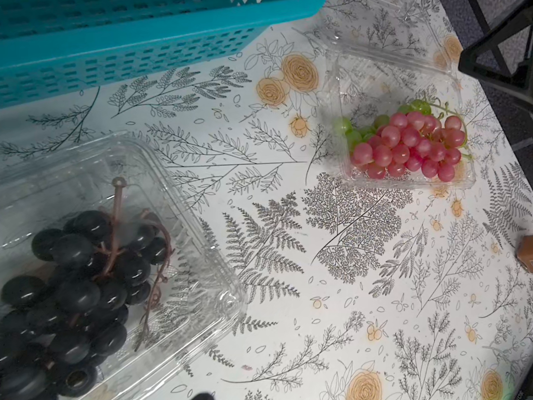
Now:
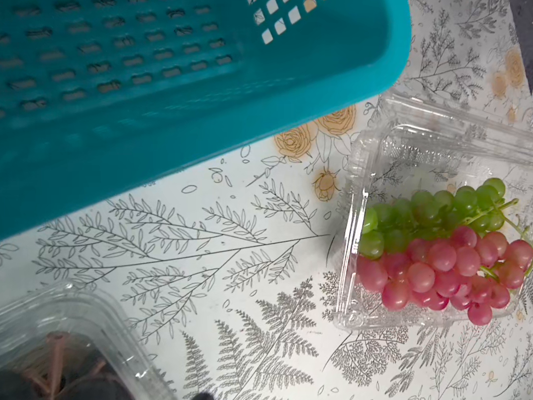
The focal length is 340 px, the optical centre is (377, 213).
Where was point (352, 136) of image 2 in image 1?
[317, 92]
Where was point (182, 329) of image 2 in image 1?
[199, 215]
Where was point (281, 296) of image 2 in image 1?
[272, 202]
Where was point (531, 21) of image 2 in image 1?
[466, 17]
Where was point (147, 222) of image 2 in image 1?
[172, 140]
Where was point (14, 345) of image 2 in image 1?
[91, 209]
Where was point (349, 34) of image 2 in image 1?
out of view
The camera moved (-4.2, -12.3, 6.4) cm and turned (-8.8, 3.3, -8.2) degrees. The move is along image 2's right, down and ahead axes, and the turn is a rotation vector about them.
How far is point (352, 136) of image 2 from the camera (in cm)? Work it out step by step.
Same point in image 1: (317, 92)
Lens distortion: small, but non-square pixels can throw off triangulation
Depth by eye ≈ 26.5 cm
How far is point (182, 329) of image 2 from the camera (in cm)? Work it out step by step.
Same point in image 1: (199, 215)
Lens distortion: small, but non-square pixels can throw off triangulation
Depth by eye ≈ 19.5 cm
